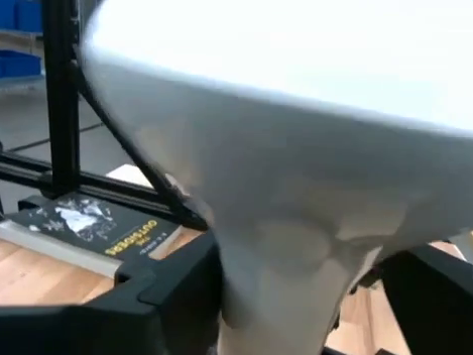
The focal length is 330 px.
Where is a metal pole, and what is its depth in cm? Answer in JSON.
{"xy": [55, 18], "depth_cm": 46.3}
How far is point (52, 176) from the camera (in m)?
0.56
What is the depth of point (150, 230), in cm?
50.3
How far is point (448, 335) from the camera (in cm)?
7.0
